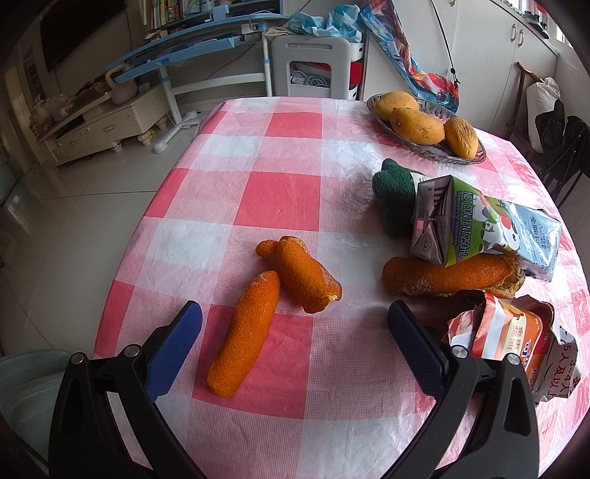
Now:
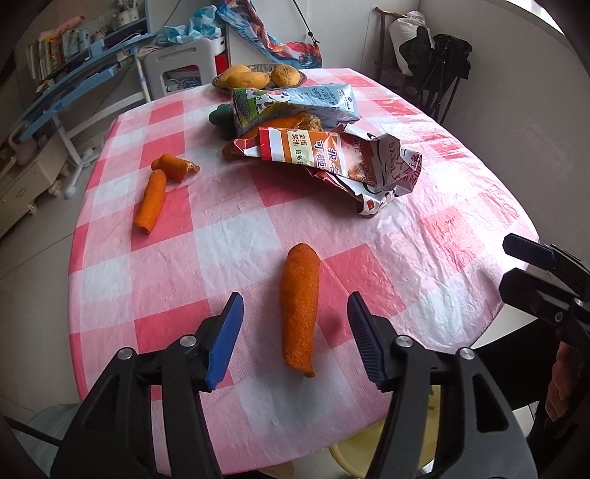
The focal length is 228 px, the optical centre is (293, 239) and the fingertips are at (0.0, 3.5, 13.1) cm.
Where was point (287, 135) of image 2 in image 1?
[508, 328]
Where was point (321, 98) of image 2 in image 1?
[539, 245]
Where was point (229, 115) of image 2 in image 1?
[408, 199]
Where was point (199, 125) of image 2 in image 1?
[346, 175]
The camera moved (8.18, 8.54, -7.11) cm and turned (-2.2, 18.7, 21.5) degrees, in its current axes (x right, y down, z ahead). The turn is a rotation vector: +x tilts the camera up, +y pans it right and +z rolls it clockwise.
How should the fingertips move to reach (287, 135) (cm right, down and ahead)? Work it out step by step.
In image 1: (508, 328)
Lens distortion: too large to triangulate
Depth by eye ≈ 16.0 cm
Right of the camera ≈ -0.5 cm
Down from the camera ≈ -7.9 cm
From the fingertips = (right, down, depth) - fingertips = (-0.5, -7.9, 16.0) - (0.0, 3.5, 13.1) = (-0.5, -11.4, 2.9) cm
Between the fingers? no
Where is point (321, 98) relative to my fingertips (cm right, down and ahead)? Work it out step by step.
In image 1: (539, 245)
Lens distortion: too large to triangulate
Depth by eye ≈ 18.8 cm
Right of the camera ≈ 2.7 cm
Down from the camera ≈ -13.6 cm
From the fingertips = (right, down, depth) - fingertips = (2.7, -13.6, 18.8) - (0.0, 3.5, 13.1) = (2.7, -17.1, 5.7) cm
Between the fingers? no
